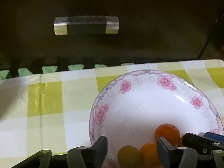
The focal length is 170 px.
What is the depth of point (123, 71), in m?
0.285
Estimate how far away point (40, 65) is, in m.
0.255
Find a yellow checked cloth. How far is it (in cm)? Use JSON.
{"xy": [20, 106], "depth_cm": 21.1}
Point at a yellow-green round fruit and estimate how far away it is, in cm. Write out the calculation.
Pixel: (129, 156)
Opposite edges: (117, 160), (141, 154)
Size in pixels = √((141 - 117)² + (160 - 154)²) = 25 px
Physical size ≈ 2.7 cm
Depth = focal length × physical size / size in pixels = 170 × 2.7 / 25 = 18.4 cm
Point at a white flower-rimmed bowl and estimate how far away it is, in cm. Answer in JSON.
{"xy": [181, 84], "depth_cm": 25.9}
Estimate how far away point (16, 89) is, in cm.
22.3
